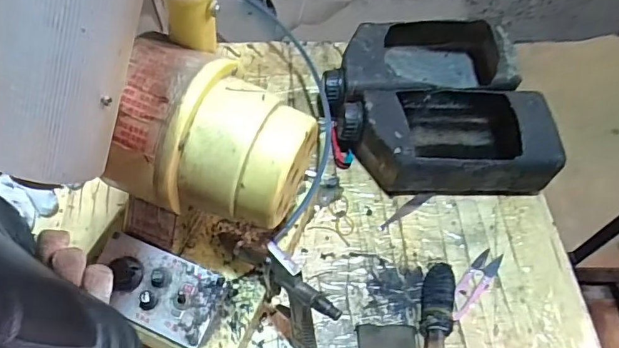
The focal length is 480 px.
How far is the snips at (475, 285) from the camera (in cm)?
49.6
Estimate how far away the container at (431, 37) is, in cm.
59.6
